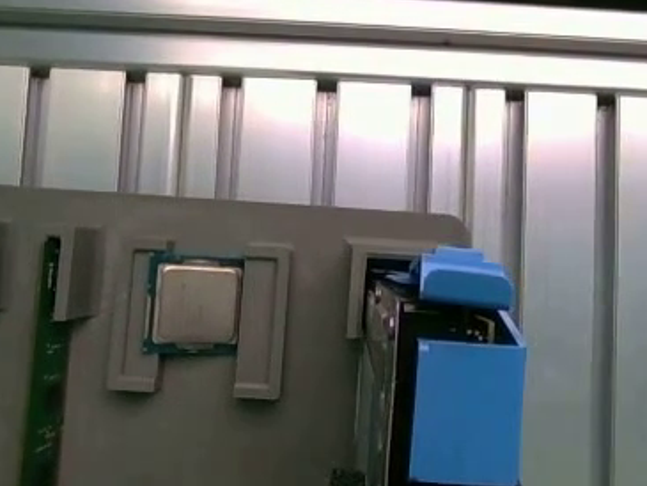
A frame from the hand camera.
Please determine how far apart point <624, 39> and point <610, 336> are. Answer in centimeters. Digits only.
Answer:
12.6
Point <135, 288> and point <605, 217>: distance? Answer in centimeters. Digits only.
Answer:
19.4
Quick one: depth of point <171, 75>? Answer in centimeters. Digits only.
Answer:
29.3
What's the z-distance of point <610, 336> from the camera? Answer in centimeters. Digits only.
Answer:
28.6
